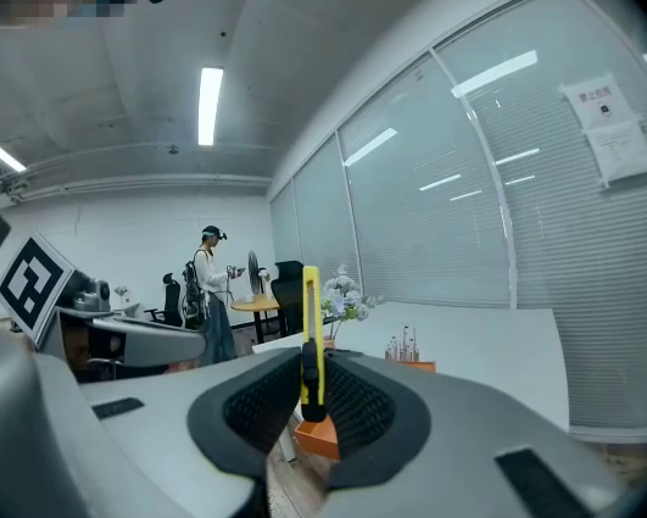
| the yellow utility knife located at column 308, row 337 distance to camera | 4.4 inches |
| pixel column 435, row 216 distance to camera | 40.5 inches |
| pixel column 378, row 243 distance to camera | 56.5 inches |
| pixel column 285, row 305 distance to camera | 59.6 inches |
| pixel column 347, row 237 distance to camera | 68.5 inches |
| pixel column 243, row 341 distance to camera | 103.3 inches |
